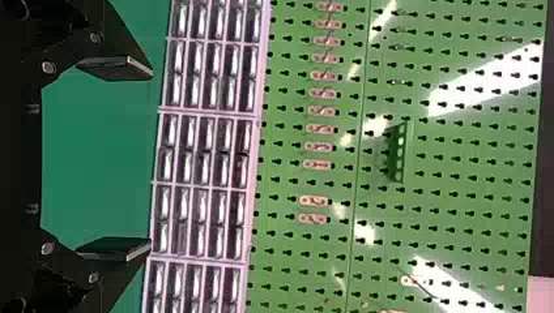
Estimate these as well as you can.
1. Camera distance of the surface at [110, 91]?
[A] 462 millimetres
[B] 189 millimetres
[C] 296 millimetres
A
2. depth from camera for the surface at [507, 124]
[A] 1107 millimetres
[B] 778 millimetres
B
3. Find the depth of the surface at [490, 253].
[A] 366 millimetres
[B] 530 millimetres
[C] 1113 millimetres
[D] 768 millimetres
D
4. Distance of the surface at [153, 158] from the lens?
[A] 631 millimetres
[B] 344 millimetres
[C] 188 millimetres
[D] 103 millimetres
A
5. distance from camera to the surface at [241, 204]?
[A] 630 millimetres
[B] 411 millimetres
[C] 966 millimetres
A
